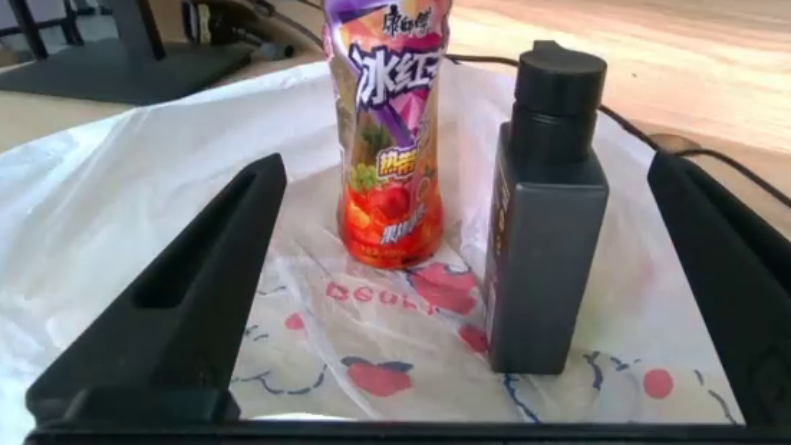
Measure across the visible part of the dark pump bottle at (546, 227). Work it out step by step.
Physical span ≈ 14.3 cm
Endpoints: (533, 373), (564, 49)
Span in the image = √((564 - 533)² + (373 - 49)²) = 325 px
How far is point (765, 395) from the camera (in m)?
0.08
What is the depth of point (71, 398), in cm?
6.2
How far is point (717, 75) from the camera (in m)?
0.43
